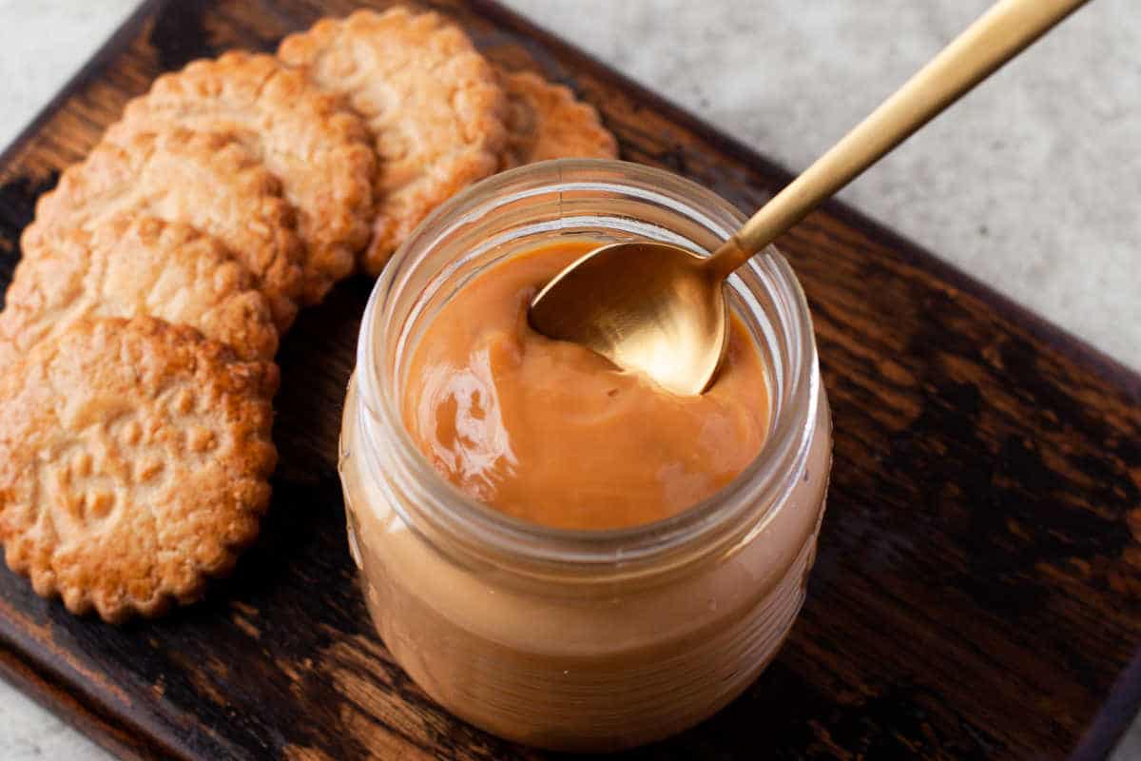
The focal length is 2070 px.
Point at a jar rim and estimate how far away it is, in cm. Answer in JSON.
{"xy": [612, 542], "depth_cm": 29.6}
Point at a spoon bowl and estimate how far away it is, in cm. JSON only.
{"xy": [640, 312], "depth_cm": 34.6}
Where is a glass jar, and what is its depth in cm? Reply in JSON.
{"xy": [559, 584], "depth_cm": 30.9}
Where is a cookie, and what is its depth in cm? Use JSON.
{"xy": [189, 199], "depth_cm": 41.3}
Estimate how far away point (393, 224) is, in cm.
41.7
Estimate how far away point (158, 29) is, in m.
0.454
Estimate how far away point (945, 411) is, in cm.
41.0
